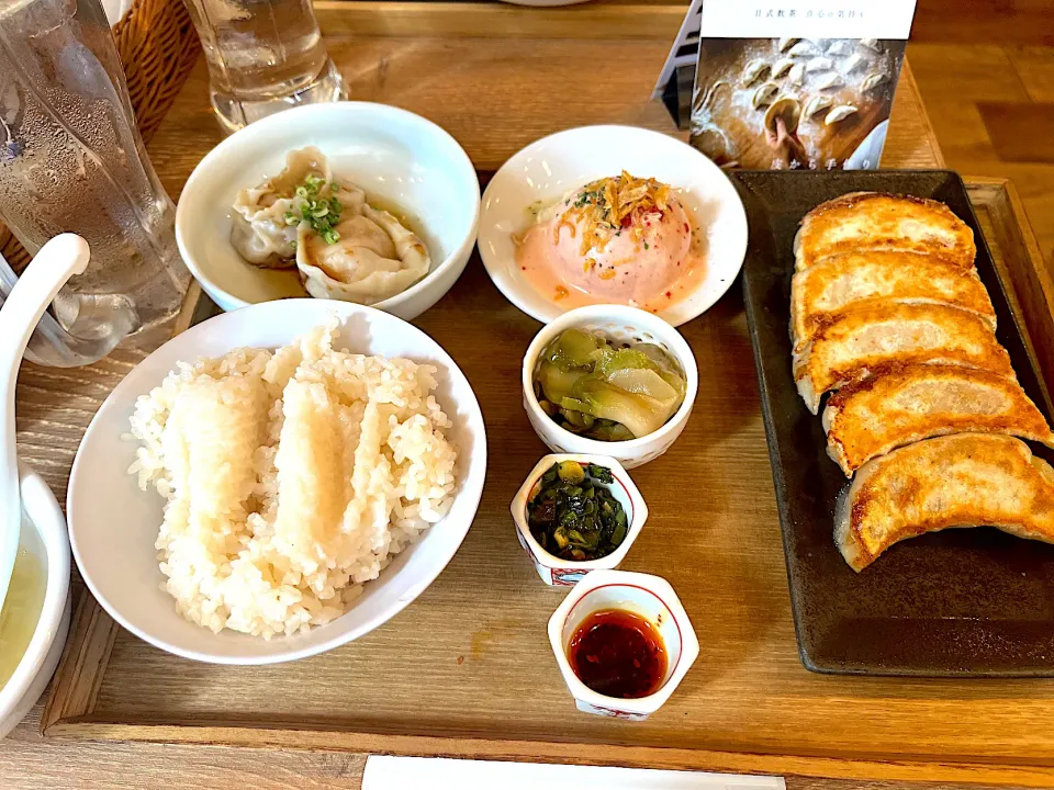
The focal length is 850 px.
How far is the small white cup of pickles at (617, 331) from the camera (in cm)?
34.9
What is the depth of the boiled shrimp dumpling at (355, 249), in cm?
39.8
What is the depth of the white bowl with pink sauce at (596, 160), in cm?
41.9
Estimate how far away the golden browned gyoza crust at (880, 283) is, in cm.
39.2
